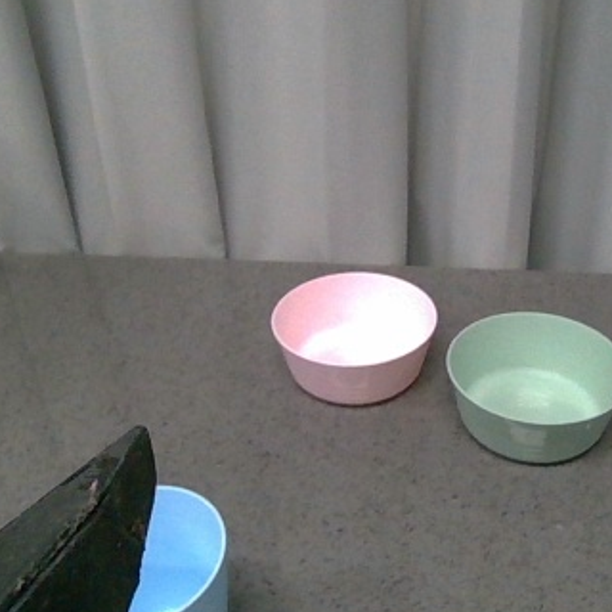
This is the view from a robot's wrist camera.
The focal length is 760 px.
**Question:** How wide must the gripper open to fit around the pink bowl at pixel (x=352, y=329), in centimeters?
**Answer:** Best guess: 11.4 centimeters.

